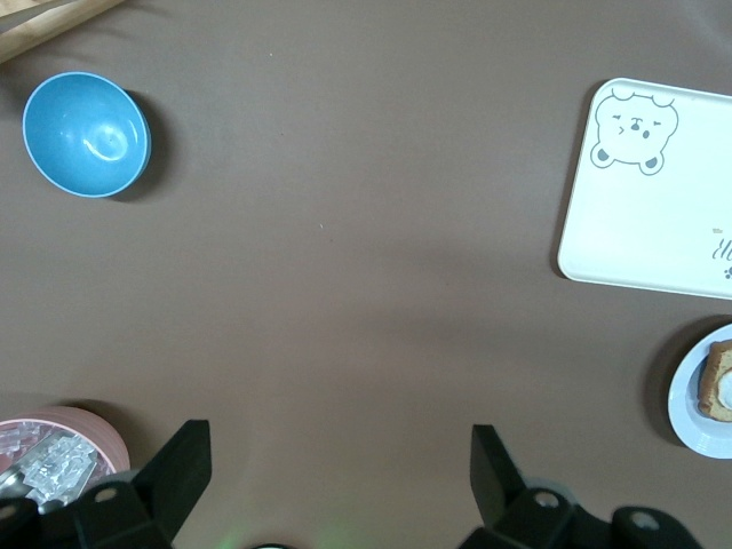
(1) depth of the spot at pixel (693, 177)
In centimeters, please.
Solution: It's roughly 60.1cm from the lens.
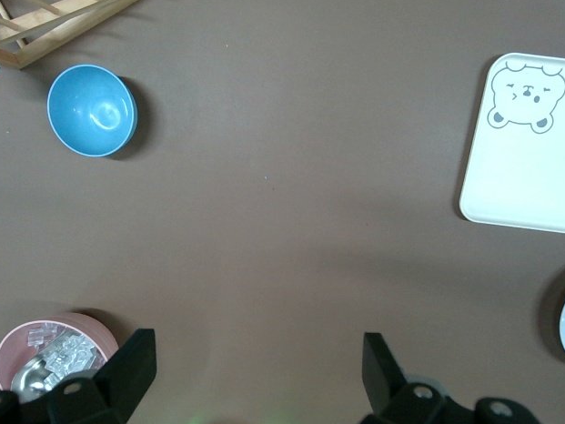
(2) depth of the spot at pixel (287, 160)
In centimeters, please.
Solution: It's roughly 58.7cm from the lens.
